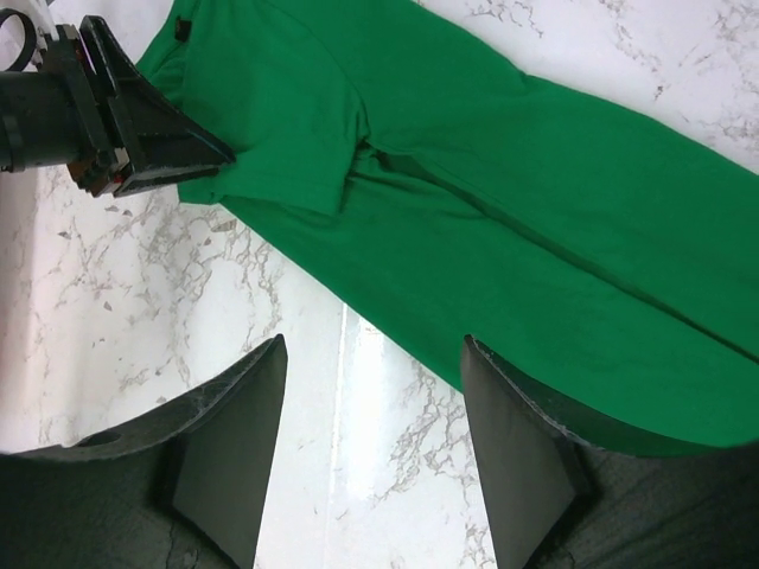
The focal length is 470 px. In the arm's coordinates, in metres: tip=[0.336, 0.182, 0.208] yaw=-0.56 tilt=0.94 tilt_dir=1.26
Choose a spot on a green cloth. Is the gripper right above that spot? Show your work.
Green cloth: at (465, 195)
Going straight down, the gripper lands at: (458, 324)
Gap right in the image ≈ 0.006 m
Gap up in the image ≈ 0.091 m
Image right, in the arm's axes = (cos(yaw), sin(yaw)) = (cos(-0.56), sin(-0.56)) = (0.847, -0.531)
Image up, in the arm's axes = (-sin(yaw), cos(yaw)) = (0.531, 0.847)
Move = gap right · image right + gap up · image up = 0.006 · (0.847, -0.531) + 0.091 · (0.531, 0.847) = (0.053, 0.074) m
Goal = tip + move = (0.336, 0.182) + (0.053, 0.074) = (0.389, 0.256) m
Length of the move = √(0.053² + 0.074²) = 0.091 m
Lined up (within 0.02 m)? 0.091 ≥ 0.02, so no
